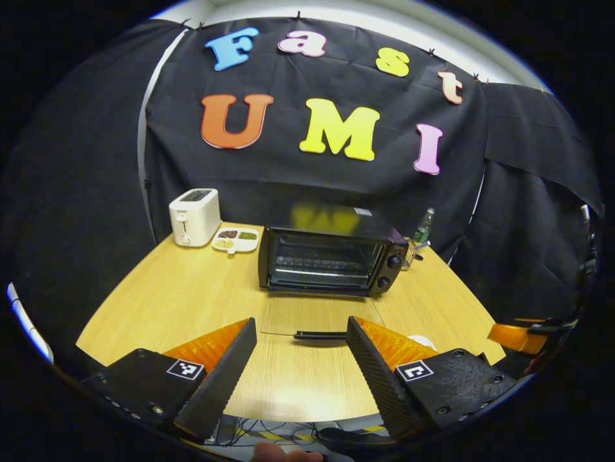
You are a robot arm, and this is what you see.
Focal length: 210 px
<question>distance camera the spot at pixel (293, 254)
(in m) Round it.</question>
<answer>0.54 m</answer>
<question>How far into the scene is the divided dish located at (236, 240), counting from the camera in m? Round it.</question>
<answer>0.62 m</answer>
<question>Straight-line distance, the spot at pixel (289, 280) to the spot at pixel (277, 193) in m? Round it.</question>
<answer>0.47 m</answer>
